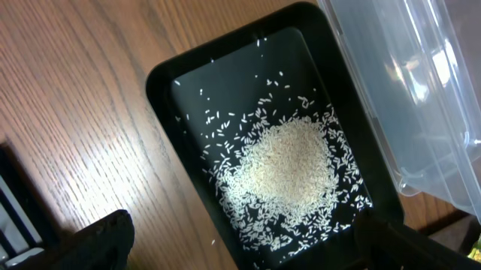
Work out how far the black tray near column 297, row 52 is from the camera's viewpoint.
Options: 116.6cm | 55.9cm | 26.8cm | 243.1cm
26.8cm

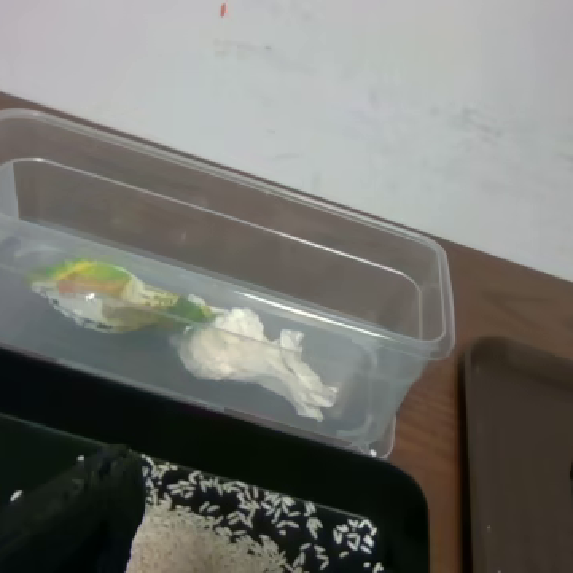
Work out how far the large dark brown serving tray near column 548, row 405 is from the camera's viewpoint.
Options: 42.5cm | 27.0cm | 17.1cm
42.5cm

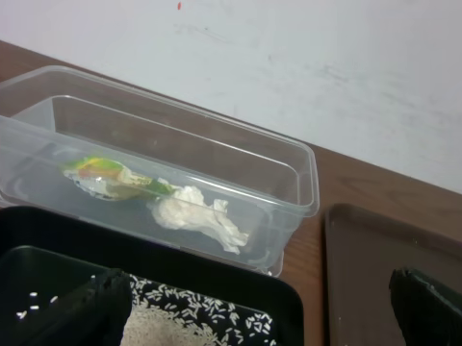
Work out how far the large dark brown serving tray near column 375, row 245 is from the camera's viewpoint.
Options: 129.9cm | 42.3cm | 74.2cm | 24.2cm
42.3cm

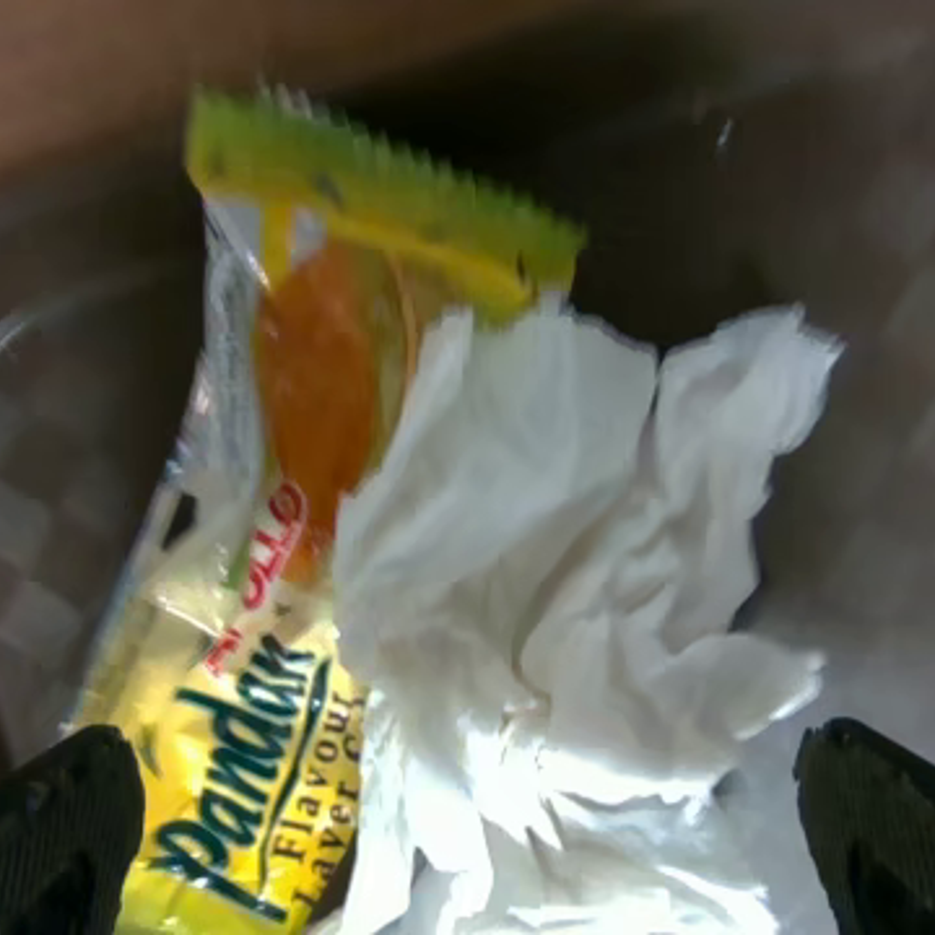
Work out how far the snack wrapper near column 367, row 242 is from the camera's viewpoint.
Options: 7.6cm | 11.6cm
11.6cm

